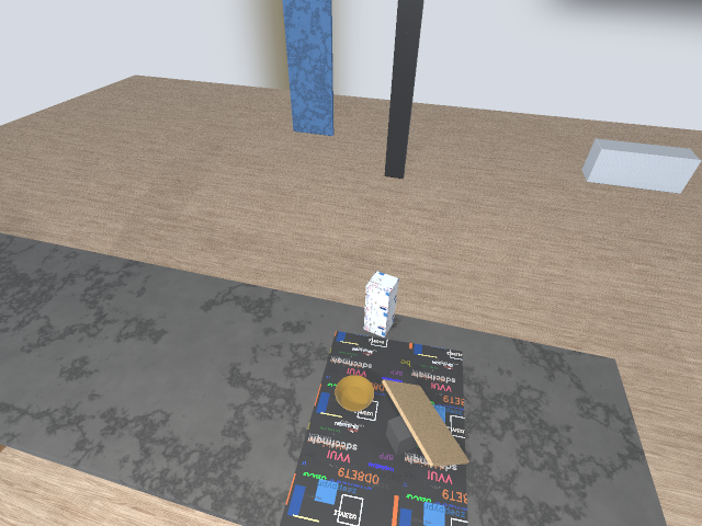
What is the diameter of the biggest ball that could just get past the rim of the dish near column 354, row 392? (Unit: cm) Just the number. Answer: 7.9
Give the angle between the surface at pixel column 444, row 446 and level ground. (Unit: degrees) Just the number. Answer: 40
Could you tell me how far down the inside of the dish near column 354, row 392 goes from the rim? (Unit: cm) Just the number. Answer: 2.4
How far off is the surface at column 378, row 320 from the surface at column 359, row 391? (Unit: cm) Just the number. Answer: 17.5
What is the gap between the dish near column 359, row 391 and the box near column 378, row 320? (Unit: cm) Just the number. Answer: 14.4
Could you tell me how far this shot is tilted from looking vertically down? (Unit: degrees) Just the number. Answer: 50
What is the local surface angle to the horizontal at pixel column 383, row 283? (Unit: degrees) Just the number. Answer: 0
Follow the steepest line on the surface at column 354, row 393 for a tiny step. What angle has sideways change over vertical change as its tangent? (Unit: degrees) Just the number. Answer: 90
